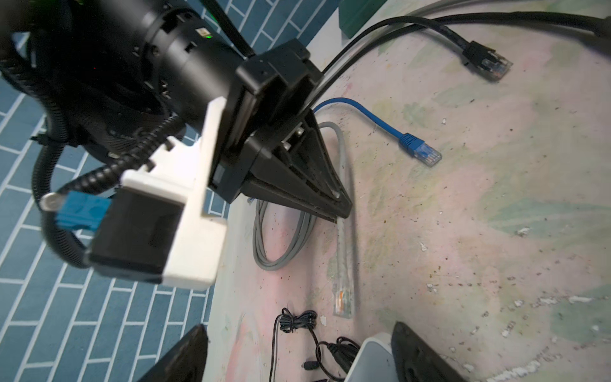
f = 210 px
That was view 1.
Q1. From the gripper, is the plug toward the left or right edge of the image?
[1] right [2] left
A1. 1

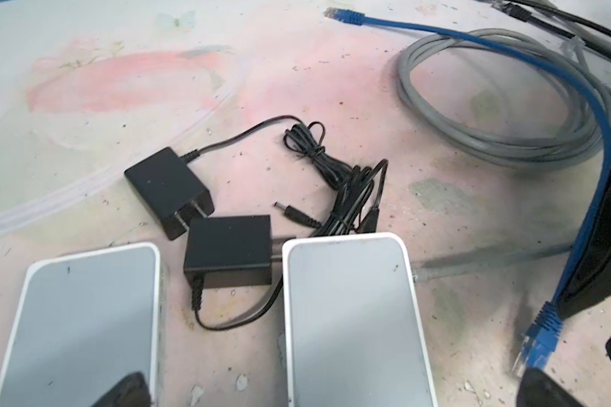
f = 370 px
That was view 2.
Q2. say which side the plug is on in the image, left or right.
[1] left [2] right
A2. 1

